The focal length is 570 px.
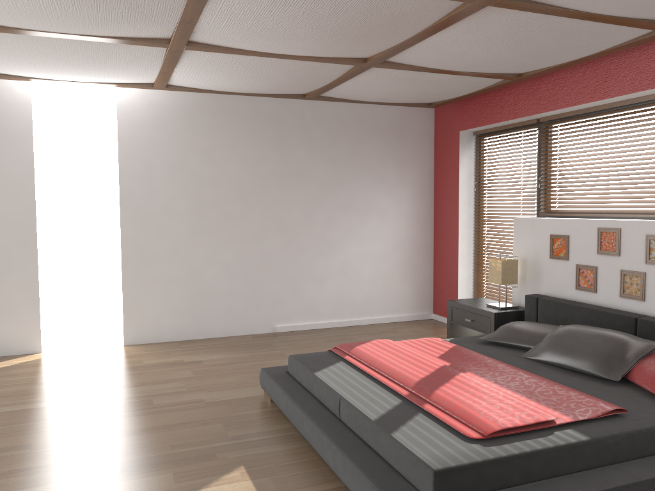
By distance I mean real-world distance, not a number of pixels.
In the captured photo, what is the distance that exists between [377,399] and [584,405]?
100cm

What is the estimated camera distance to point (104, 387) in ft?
13.5

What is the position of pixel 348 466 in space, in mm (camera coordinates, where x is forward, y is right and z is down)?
(2501, 94, 974)

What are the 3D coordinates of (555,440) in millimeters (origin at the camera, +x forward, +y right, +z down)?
(2409, 968, 827)

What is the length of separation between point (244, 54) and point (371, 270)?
305 cm

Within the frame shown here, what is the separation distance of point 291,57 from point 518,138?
99.1 inches

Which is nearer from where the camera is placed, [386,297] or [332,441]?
[332,441]

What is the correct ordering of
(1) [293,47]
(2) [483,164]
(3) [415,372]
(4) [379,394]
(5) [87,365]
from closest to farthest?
(4) [379,394]
(3) [415,372]
(1) [293,47]
(5) [87,365]
(2) [483,164]

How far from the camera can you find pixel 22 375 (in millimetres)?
4442

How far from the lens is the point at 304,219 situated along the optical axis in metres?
5.97

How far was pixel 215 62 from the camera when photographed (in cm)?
411

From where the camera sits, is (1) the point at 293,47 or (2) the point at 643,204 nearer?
(1) the point at 293,47

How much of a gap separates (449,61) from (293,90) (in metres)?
1.59

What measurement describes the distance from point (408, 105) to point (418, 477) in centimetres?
441

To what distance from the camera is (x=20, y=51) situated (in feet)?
12.3

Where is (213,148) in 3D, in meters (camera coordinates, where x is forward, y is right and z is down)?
(5.59, -1.12, -0.96)

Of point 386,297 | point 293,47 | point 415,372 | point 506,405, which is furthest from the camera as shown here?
point 386,297

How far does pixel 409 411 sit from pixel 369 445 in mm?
259

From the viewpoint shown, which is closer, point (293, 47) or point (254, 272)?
point (293, 47)

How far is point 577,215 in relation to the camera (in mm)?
4752

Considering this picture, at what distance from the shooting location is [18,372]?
4528 mm

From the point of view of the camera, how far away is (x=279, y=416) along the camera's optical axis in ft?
11.6

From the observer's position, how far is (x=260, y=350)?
520 cm
